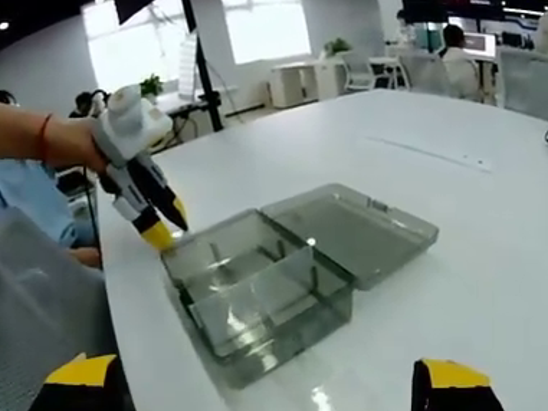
Prompt: Let me know the depth of the spot at pixel <171, 158>.
Response: Approximately 77.5 centimeters.

Prompt: Tell me how far into the scene the spot at pixel <363, 388> sits, measured from the camera.
Response: About 17.7 centimeters.

Prompt: Determine whether the spot at pixel <469, 270> is positioned farther from the camera than the spot at pixel <436, 207>.
Response: no

